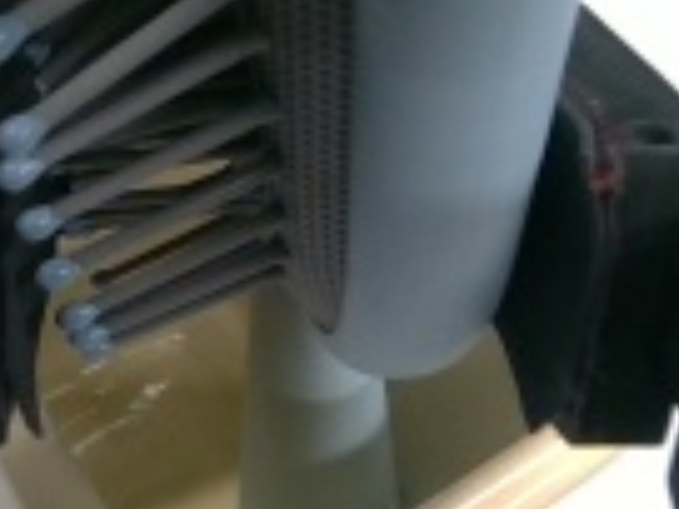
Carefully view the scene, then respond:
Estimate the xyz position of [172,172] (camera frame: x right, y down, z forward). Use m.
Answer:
(-0.014, -0.007, 0.090)

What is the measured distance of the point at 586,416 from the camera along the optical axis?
0.315 ft

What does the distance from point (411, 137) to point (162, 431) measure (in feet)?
0.533

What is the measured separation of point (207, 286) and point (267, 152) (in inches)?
0.56

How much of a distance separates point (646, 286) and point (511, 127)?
1.9cm

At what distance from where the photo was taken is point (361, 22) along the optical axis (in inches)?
2.91

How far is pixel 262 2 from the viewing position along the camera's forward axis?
7.9 cm

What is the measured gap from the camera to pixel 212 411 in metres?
0.237

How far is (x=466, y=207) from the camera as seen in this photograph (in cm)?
8.8

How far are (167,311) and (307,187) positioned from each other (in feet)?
0.060

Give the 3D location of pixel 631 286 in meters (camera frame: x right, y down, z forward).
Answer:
(0.023, 0.002, 0.091)

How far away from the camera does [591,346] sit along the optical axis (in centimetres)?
9.3

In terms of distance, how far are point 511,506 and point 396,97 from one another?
0.203ft

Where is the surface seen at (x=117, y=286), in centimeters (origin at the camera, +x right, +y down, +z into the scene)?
(-1.9, 0.3, 9.3)

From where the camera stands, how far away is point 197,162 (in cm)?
9.0

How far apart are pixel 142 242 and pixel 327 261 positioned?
1.6 centimetres

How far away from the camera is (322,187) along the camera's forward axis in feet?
0.287

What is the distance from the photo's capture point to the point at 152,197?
3.58 inches
